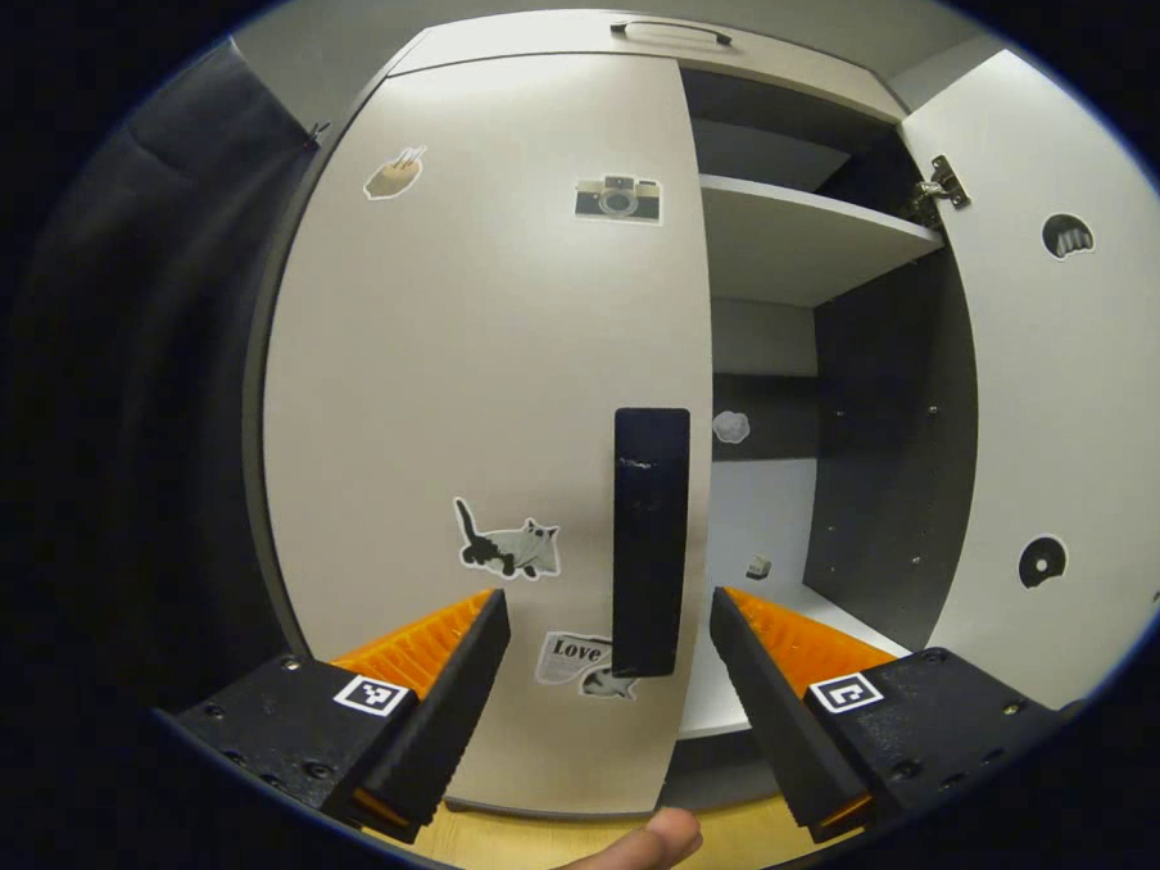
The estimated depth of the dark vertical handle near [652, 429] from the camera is 15.0 centimeters.
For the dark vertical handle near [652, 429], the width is 2.8 centimeters.
